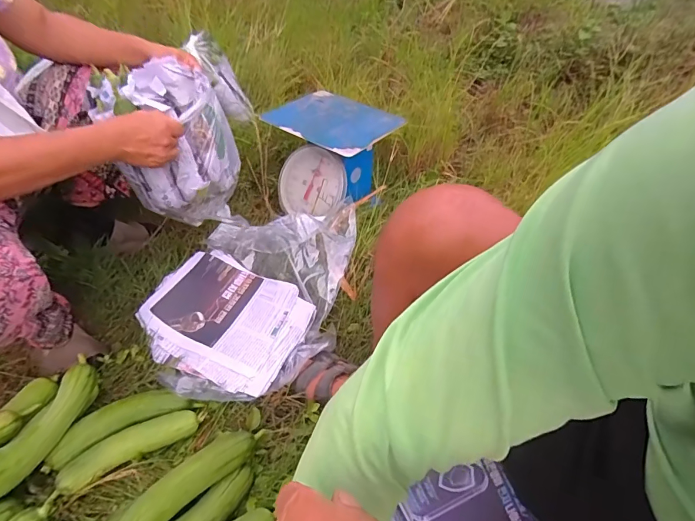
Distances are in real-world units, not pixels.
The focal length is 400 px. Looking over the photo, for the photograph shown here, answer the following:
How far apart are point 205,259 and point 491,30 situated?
63.86 inches

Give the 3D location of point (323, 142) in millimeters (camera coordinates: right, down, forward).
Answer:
(-55, -273, 917)

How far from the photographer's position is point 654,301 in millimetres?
141

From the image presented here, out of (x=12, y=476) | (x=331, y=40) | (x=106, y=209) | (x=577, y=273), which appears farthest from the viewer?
(x=331, y=40)

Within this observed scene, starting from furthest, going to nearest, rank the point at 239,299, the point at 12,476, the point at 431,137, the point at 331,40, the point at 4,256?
the point at 331,40 > the point at 431,137 > the point at 239,299 > the point at 12,476 > the point at 4,256

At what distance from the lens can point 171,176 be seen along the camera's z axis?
684 millimetres

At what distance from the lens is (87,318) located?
0.851 meters

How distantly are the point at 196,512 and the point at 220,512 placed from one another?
1.34 inches

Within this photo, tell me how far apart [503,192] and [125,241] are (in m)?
0.974

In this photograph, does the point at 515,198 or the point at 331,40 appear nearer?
the point at 515,198

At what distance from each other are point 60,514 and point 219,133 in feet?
2.226

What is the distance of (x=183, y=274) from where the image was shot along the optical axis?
2.830 ft

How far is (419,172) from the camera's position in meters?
1.168

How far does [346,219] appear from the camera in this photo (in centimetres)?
91.7

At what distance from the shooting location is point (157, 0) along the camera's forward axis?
5.212ft

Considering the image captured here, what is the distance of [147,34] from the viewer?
5.447 feet

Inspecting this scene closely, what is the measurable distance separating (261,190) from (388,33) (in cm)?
123.9

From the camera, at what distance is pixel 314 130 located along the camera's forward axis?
3.093 feet

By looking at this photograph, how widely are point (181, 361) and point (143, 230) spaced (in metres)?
0.449

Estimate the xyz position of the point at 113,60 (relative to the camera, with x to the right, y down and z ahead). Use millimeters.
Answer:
(-482, -413, 821)

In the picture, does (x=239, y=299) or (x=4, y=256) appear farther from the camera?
(x=239, y=299)

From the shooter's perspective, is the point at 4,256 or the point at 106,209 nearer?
the point at 4,256

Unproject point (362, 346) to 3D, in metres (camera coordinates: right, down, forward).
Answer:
(0.031, 0.176, 0.818)
